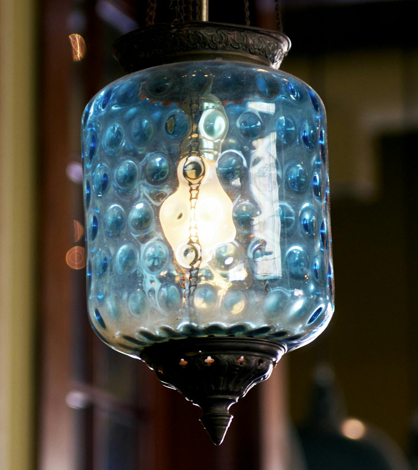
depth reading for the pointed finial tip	4.1 feet
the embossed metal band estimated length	0.5 feet
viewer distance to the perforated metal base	4.0 feet
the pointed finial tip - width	0.1 feet
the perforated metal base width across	0.3 feet
